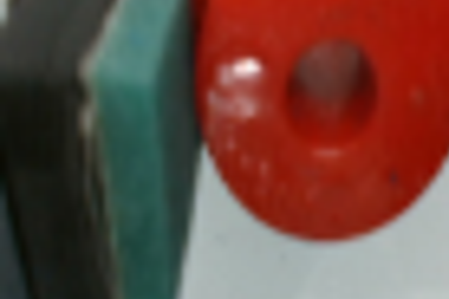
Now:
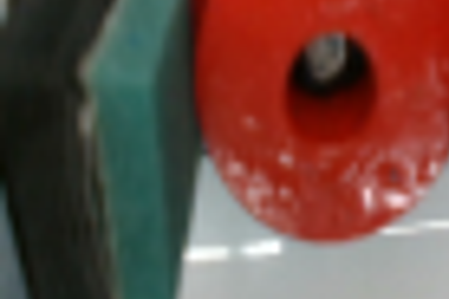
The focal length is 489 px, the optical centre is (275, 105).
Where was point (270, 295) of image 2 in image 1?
out of view
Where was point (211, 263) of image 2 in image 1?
out of view
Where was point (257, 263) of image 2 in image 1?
out of view
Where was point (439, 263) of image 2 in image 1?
out of view
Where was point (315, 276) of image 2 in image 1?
out of view
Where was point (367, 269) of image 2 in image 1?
out of view
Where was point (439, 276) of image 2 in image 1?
out of view
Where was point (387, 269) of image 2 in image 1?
out of view
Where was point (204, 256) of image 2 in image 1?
out of view
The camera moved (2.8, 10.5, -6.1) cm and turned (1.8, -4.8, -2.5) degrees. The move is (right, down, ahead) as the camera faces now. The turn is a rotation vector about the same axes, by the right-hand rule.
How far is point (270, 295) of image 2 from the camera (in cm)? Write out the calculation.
Same point in image 1: out of view, so can't triangulate
Depth ≈ 32.8 cm
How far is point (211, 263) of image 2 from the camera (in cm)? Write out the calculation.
Same point in image 1: out of view, so can't triangulate
Depth ≈ 32.6 cm
